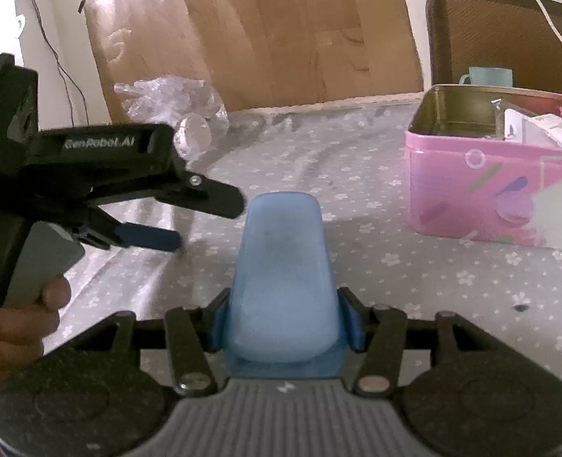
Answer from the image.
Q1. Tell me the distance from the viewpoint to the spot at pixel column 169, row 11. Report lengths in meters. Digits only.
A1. 0.483

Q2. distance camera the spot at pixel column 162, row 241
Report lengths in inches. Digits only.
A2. 8.8

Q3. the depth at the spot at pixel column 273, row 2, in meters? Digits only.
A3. 0.437

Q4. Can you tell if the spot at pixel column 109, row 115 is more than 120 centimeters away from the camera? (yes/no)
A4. no

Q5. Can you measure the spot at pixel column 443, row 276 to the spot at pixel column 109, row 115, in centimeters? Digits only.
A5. 82.9

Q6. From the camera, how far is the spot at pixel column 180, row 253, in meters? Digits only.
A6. 0.232

